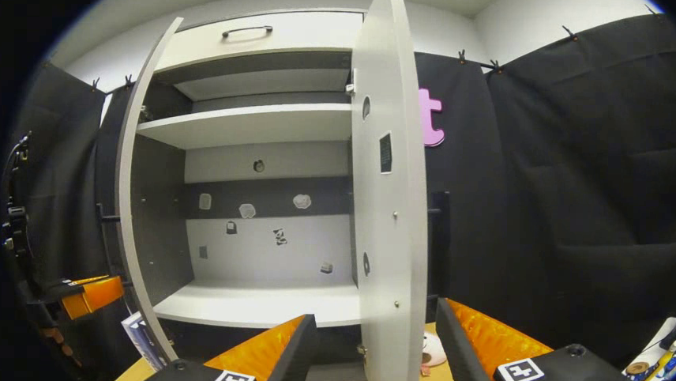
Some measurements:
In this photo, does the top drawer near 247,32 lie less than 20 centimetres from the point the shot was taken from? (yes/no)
No.

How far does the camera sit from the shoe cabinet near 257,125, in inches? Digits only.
19.4

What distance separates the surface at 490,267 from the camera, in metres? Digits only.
0.828

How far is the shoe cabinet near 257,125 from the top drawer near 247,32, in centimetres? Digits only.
25.2

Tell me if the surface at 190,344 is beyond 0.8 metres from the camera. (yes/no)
No.

